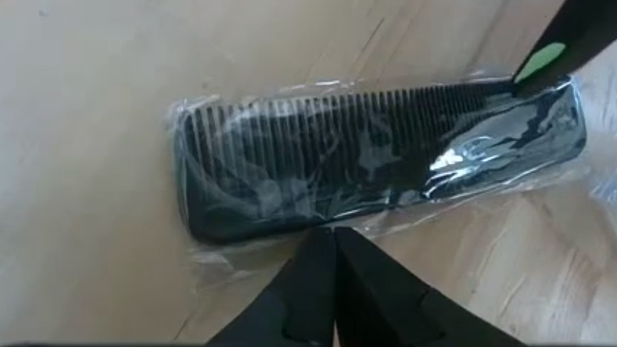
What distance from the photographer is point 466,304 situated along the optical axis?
0.121m

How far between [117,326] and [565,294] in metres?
0.121

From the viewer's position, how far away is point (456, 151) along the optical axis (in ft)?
0.388

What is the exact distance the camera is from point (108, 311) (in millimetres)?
86

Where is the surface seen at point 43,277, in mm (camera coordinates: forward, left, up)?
(82, 47, -19)

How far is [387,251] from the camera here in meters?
0.112

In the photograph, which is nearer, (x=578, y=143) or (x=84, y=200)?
(x=84, y=200)

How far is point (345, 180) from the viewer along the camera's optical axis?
105 millimetres

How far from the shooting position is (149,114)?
0.093m

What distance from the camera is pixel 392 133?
11.2 centimetres

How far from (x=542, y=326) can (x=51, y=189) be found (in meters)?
0.128

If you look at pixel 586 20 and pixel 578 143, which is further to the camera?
pixel 578 143

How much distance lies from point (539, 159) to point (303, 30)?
0.076 metres

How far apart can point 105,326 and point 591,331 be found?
0.134 m

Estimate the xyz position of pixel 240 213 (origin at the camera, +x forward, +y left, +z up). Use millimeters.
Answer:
(96, 14, -8)

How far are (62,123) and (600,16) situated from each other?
113 mm

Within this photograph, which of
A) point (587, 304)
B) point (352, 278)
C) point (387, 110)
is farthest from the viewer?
point (587, 304)

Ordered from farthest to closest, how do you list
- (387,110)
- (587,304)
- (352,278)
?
(587,304) → (387,110) → (352,278)

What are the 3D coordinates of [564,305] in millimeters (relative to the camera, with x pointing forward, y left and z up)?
(136, -73, -38)

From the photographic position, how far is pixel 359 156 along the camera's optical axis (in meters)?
0.107

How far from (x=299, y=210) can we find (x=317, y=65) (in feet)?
0.115

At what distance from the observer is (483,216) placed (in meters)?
0.125

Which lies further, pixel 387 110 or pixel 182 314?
pixel 387 110
